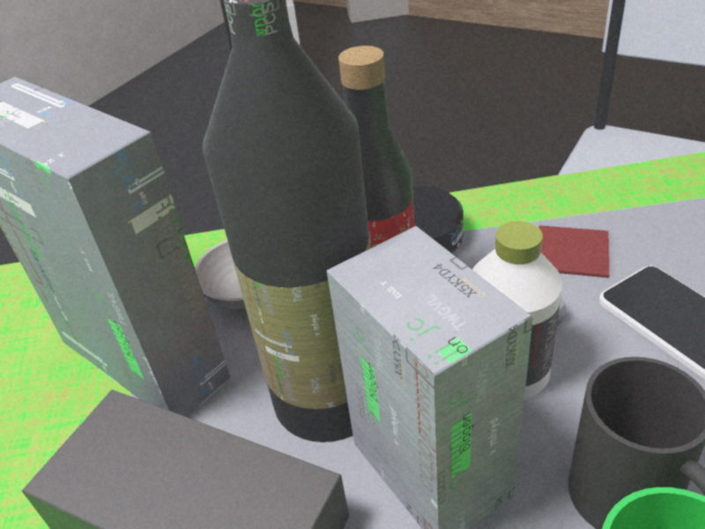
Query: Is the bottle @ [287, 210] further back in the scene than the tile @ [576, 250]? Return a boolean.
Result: false
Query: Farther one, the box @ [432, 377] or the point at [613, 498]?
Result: the point at [613, 498]
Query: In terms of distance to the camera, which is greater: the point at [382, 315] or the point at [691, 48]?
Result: the point at [691, 48]
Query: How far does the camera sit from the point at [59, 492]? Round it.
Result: 43 centimetres
